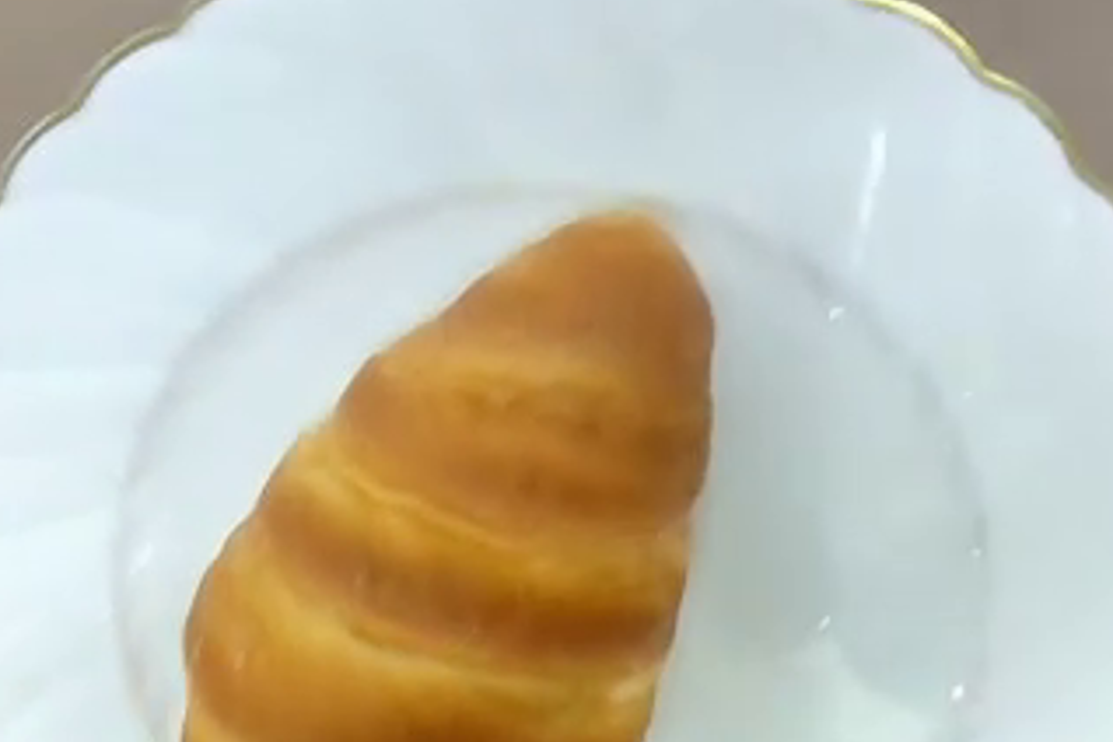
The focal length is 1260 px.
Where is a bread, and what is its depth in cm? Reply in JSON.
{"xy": [449, 614], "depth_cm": 16.2}
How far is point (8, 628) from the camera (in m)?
0.215
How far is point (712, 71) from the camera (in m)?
0.158
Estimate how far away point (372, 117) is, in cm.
17.0
